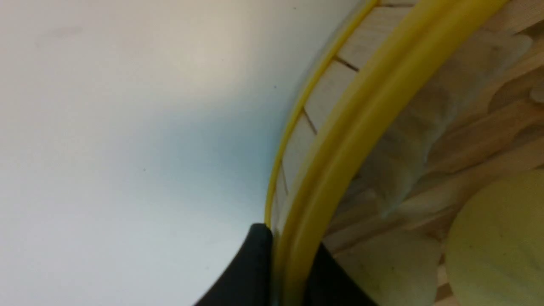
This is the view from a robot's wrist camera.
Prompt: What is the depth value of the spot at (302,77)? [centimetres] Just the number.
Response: 13.4

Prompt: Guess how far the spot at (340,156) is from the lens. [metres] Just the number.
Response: 0.075

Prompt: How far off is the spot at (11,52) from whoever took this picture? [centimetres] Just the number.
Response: 12.9

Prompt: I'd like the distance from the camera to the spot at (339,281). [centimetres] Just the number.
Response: 8.3

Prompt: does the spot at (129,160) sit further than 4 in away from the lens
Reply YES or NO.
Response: YES

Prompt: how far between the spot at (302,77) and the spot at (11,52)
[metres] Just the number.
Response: 0.098

